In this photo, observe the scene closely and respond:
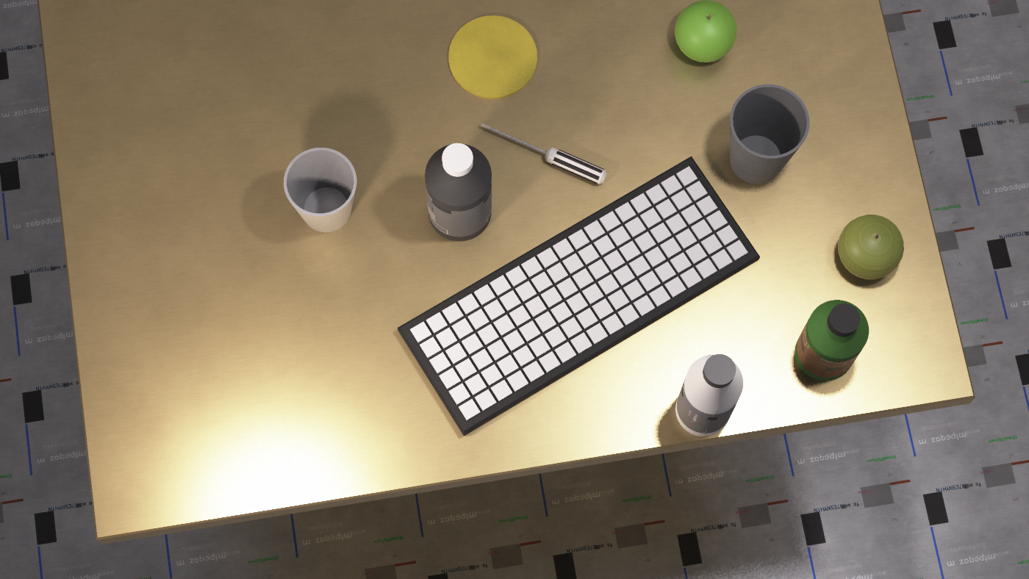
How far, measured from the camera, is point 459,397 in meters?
2.06

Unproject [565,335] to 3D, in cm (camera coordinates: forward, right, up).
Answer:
(207.9, 5.2, -4.7)

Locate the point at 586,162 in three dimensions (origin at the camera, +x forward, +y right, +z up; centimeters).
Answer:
(213.7, 7.6, 13.3)

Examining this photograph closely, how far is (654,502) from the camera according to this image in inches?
108.21

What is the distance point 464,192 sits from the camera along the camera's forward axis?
2.01 meters

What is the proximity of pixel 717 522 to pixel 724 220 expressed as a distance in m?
0.74

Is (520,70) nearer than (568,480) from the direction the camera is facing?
Yes

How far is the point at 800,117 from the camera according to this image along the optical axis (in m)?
2.07

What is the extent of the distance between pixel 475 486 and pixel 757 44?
0.83 metres

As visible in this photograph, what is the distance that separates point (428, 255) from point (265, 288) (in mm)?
171

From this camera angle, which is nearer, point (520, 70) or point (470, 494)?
point (520, 70)

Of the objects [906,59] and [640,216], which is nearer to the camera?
[640,216]

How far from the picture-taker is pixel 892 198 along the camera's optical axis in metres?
2.14

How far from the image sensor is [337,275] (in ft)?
6.92

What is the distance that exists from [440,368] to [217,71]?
0.41 m

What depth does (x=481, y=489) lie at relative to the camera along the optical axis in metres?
2.75

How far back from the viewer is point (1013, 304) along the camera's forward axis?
2836 millimetres

